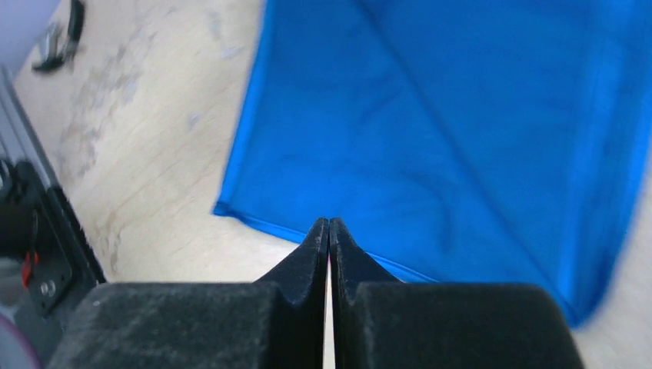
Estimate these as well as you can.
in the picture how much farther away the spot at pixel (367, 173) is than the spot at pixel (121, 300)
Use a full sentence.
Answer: The spot at pixel (367, 173) sits deeper in the scene than the spot at pixel (121, 300), by 7.4 in.
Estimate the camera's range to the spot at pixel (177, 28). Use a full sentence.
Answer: From the lens, the spot at pixel (177, 28) is about 13.2 in away.
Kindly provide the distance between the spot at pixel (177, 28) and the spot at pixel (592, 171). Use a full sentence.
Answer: The distance of the spot at pixel (177, 28) from the spot at pixel (592, 171) is about 14.6 in.
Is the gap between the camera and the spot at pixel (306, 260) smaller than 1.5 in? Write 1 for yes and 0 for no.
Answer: 0
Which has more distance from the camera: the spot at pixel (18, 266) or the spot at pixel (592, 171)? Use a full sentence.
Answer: Between the spot at pixel (592, 171) and the spot at pixel (18, 266), the object deeper in the scene is the spot at pixel (18, 266).
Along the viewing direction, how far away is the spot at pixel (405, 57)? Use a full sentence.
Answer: The camera's distance to the spot at pixel (405, 57) comes out to 8.9 in.
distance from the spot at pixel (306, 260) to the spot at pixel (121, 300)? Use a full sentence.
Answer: Taking depth into account, the spot at pixel (306, 260) and the spot at pixel (121, 300) are 2.5 in apart.
